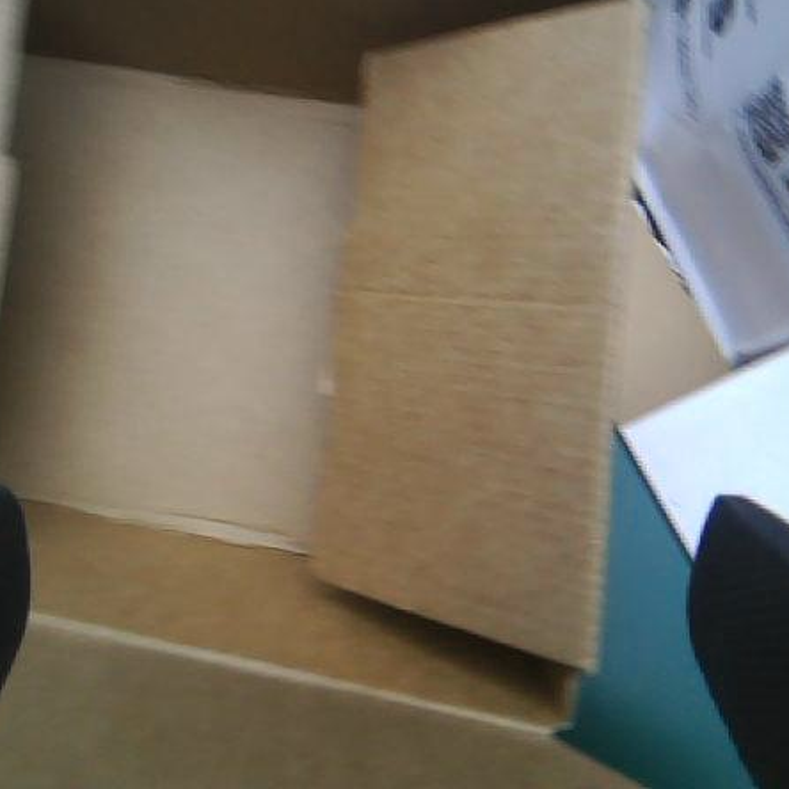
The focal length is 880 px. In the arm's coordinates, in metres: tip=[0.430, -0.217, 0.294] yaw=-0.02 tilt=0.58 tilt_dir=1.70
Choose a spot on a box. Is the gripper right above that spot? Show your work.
Box: at (446, 82)
Where the gripper would land: (408, 523)
Offset right in the picture ≈ 0.014 m
Offset up in the picture ≈ 0.137 m
Picture right, in the arm's axes = (cos(yaw), sin(yaw)) = (cos(-0.02), sin(-0.02)) = (1.000, -0.020)
Picture up, in the arm's axes = (-sin(yaw), cos(yaw)) = (0.020, 1.000)
Move = offset right × picture right + offset up × picture up = 0.014 × (1.000, -0.020) + 0.137 × (0.020, 1.000) = (0.017, 0.137) m
Goal = tip + move = (0.430, -0.217) + (0.017, 0.137) = (0.447, -0.080) m
Distance to move = √(0.017² + 0.137²) = 0.138 m
Lined up (within 0.02 m)? 0.138 ≥ 0.02, so no
